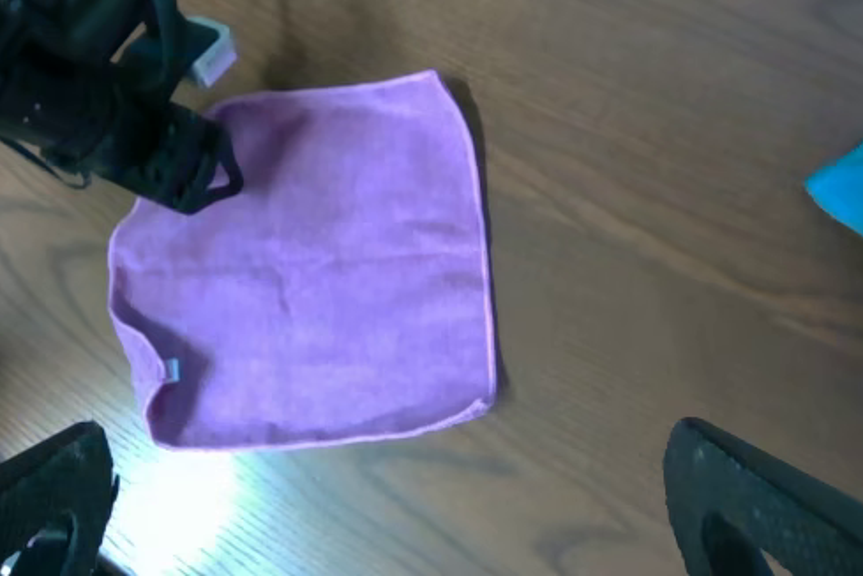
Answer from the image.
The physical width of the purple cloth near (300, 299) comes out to 30.4 centimetres.
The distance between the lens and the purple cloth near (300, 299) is 44.6 centimetres.
